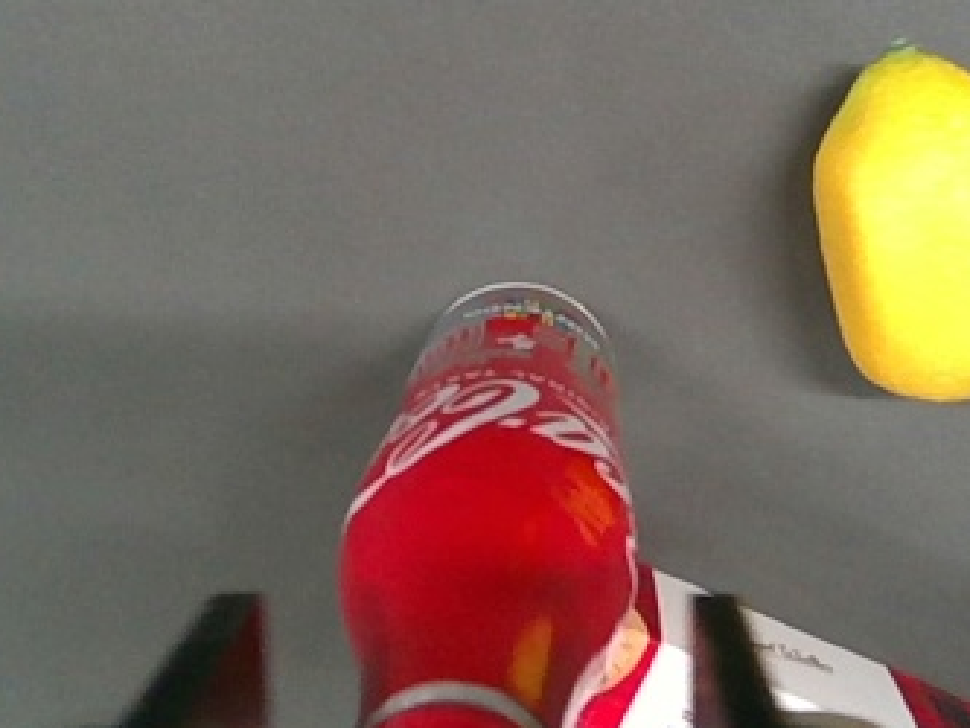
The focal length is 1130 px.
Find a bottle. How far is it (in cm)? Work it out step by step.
Pixel: (490, 531)
Edge pixels: (345, 612), (612, 633)
Span in the image = sqrt((612 - 345)^2 + (633 - 612)^2) = 268 px
Real span ≈ 4.0 cm
Distance = focal length * real span / span in the image = 1130 * 4.0 / 268 = 16.9 cm
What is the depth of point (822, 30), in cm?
28.2
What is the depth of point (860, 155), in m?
0.252
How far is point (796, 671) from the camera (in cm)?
28.9
